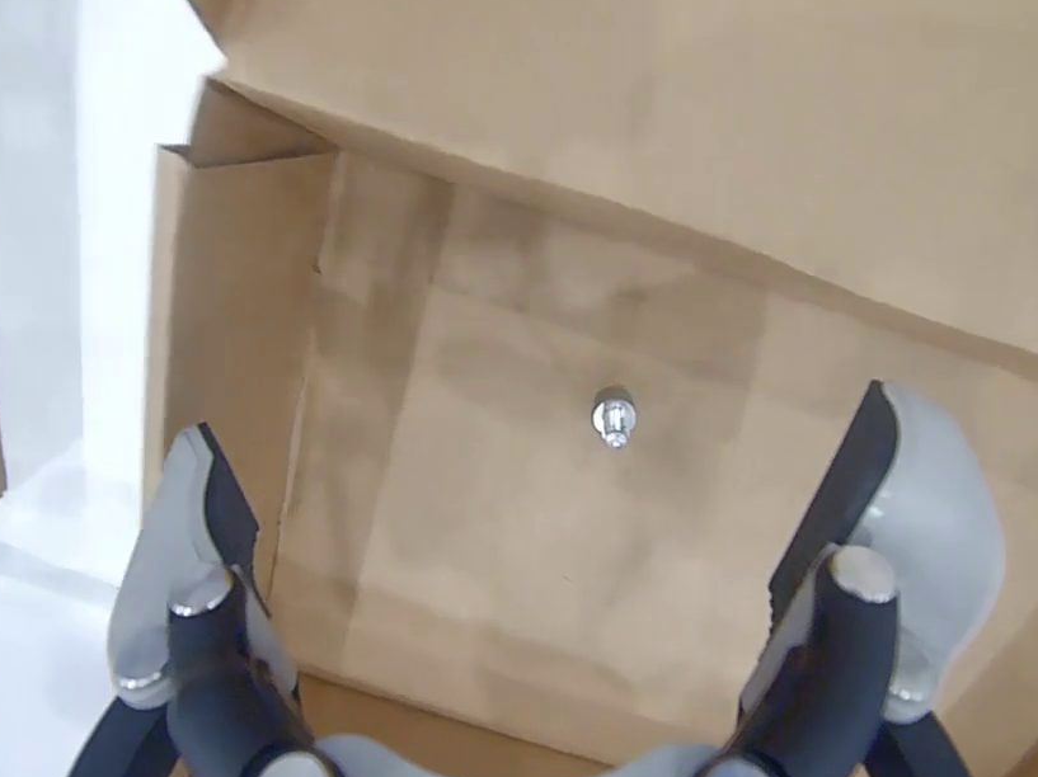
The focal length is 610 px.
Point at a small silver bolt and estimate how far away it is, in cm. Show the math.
Position in the image: (610, 410)
Endpoints: (614, 386), (614, 448)
Apparent size = 448 - 386 = 62 px
Real size: about 1.9 cm
Distance from the camera = focal length * real size / apparent size = 610 * 1.9 / 62 = 18.7 cm
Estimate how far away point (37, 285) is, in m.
0.186
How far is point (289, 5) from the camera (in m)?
0.093
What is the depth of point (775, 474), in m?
0.188
